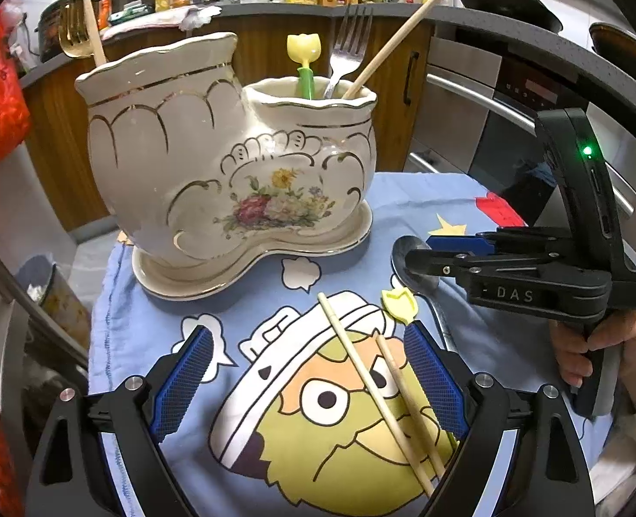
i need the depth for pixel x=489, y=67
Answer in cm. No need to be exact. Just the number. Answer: 34
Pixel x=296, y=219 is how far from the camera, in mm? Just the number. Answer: 158
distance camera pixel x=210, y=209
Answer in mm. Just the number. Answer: 117
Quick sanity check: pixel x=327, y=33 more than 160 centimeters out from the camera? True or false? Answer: false
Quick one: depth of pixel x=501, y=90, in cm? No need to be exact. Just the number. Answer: 34
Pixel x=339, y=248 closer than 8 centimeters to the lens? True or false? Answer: false
